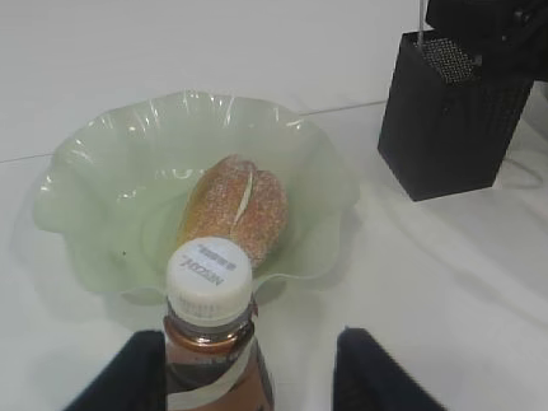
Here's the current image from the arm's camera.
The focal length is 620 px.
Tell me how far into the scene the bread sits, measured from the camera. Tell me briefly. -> 402 mm or so.
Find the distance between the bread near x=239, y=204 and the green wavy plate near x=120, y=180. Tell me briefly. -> 124 mm or so.
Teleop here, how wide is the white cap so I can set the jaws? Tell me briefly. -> Best guess: 31 mm.
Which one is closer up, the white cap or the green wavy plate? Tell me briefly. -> Pretty sure it's the white cap.
